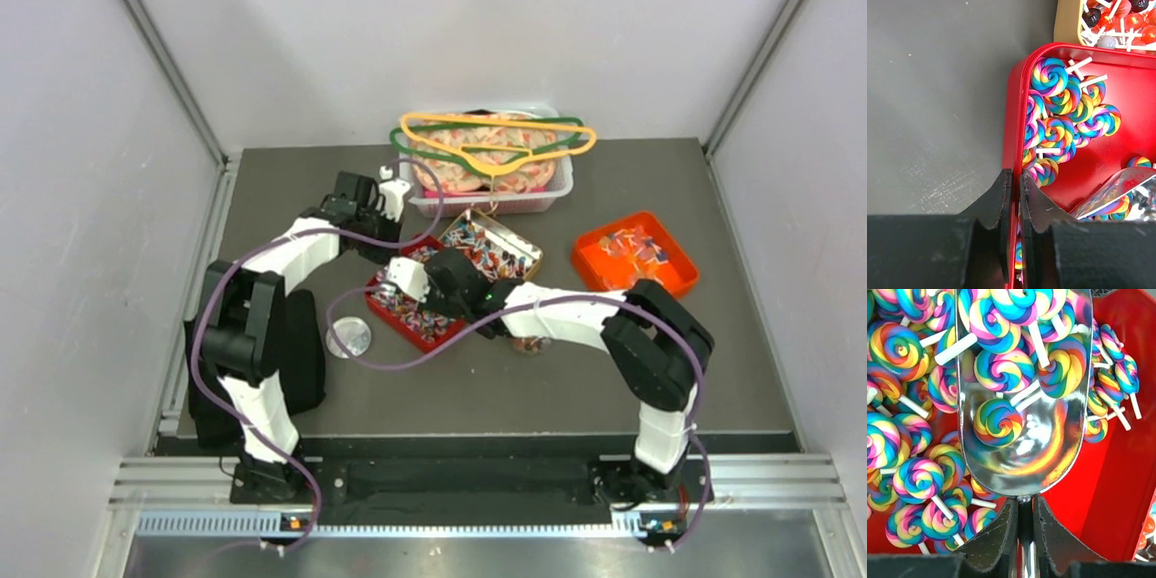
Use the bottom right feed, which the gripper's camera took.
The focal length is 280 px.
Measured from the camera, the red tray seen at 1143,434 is 19.6 cm away.
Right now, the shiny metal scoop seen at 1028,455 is 2.9 cm from the gripper tips.
